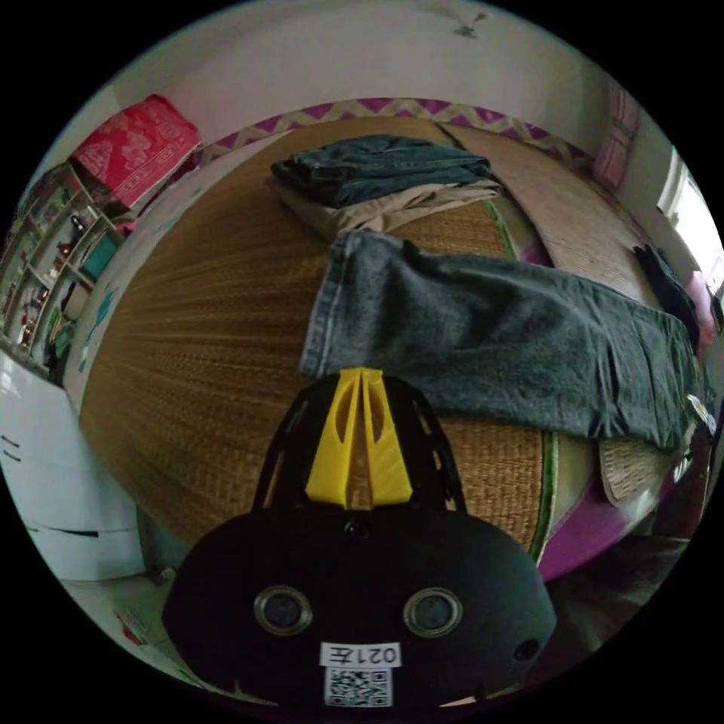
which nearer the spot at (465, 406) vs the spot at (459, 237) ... the spot at (465, 406)
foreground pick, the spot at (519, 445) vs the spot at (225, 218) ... the spot at (519, 445)
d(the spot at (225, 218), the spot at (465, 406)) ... 0.660 metres
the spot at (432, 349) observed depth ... 0.215 metres
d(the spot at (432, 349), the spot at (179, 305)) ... 0.443 metres
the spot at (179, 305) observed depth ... 0.302 metres
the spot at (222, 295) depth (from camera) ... 0.287 metres
